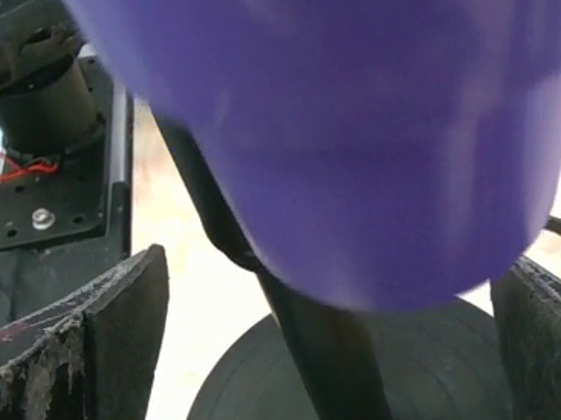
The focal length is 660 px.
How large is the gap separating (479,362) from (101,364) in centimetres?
9.6

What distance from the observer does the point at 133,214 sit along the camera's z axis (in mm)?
437

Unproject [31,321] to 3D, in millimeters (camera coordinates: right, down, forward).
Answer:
(-38, 17, 108)

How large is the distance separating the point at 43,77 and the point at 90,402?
36.4 cm

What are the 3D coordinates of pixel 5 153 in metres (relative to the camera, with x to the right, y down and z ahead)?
(-0.188, -0.040, 0.474)

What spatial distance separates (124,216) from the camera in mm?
434

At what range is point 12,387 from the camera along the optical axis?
8.3 centimetres

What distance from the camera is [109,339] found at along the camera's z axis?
114 millimetres

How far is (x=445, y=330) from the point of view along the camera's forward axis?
6.73 inches

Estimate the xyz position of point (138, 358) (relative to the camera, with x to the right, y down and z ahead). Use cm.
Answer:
(-2.7, 2.8, 13.1)

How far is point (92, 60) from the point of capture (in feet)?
1.78

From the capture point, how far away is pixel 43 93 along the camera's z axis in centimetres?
43.0

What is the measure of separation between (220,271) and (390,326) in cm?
23.0

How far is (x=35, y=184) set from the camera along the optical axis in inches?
17.82

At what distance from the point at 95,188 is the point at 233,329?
0.15m

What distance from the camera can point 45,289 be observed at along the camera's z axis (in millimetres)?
399
